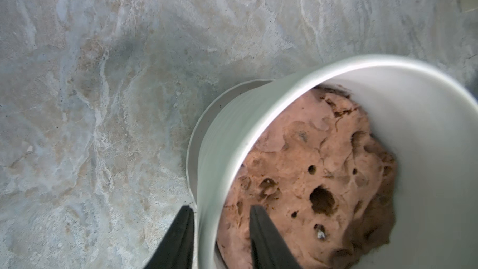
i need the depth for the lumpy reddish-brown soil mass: 145 mm
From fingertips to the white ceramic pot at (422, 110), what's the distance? 140 mm
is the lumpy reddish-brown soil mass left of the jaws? no
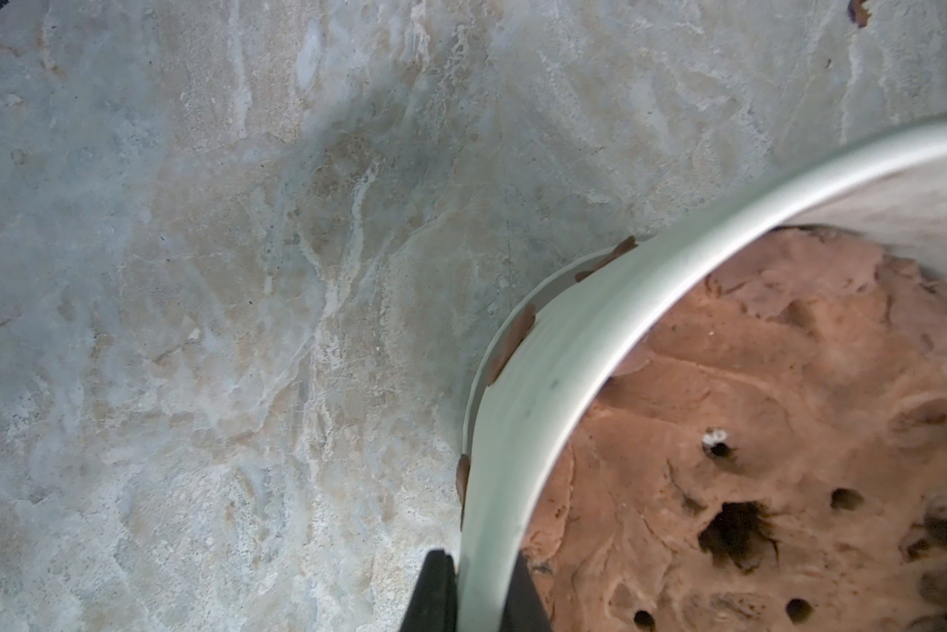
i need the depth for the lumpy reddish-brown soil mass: 114 mm
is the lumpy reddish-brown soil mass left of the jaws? no
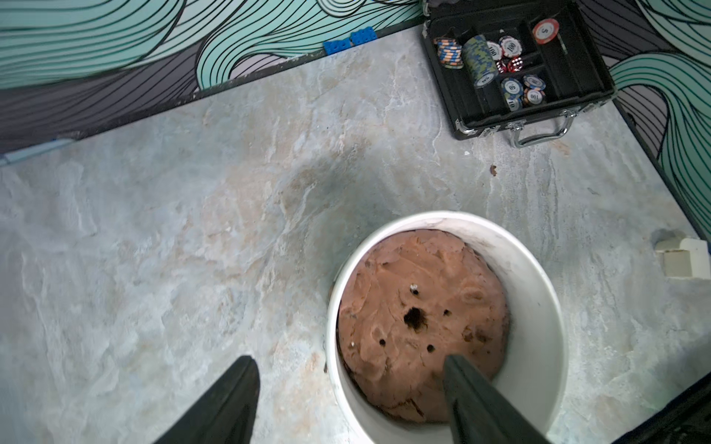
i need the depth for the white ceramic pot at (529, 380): 231 mm
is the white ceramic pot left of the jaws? no
